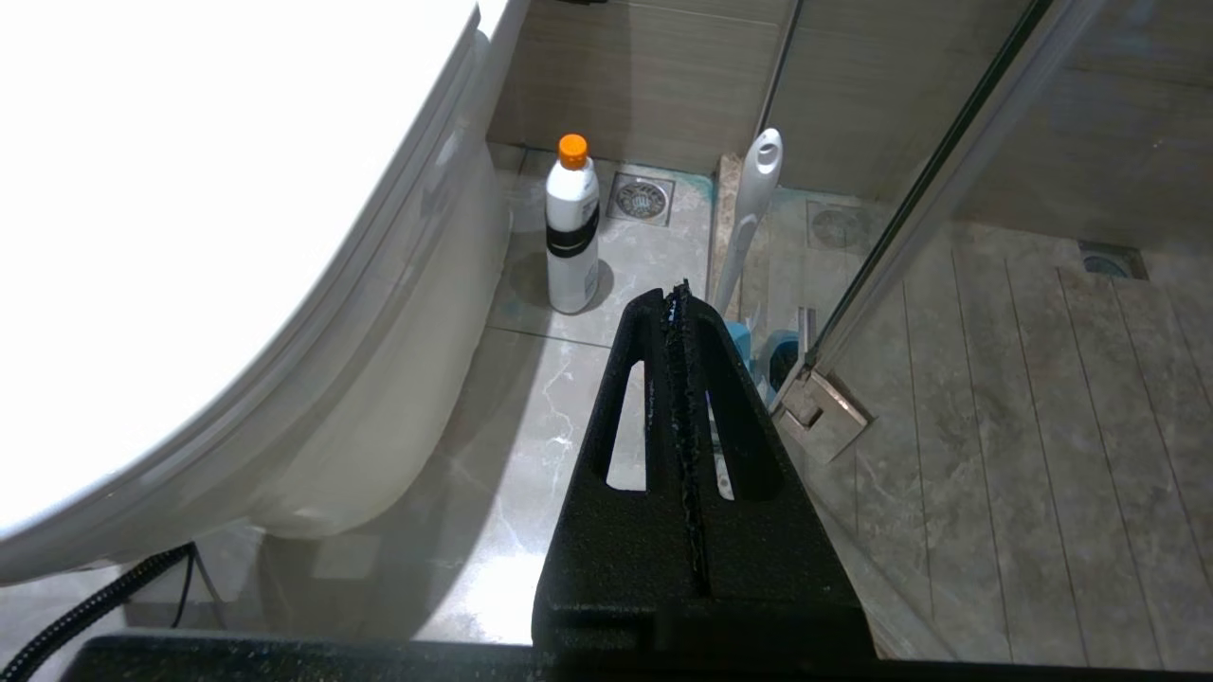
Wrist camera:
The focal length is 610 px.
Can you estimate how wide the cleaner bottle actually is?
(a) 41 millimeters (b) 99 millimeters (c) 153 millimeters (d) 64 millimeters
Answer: d
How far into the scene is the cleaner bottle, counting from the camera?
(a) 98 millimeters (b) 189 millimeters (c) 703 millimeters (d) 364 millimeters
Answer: c
